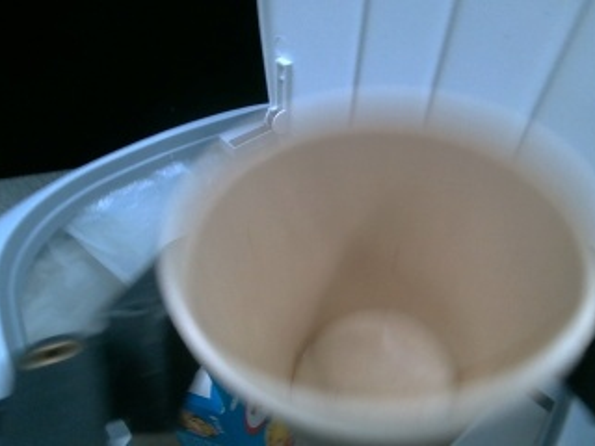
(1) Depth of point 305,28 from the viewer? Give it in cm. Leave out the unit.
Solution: 15.8
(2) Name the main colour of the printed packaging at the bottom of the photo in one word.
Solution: Blue
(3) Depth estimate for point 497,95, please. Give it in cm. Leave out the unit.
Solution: 11.0
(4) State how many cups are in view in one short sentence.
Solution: There is one cup in view.
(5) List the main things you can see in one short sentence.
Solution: I can see an empty cup, an open bin with a raised lid and a liner, some blue printed packaging, and dark gripper parts.
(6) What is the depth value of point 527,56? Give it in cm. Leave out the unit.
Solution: 10.1
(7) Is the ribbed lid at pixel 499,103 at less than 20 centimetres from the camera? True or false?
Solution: true
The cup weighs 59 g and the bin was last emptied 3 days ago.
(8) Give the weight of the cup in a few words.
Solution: It weighs 59 g.
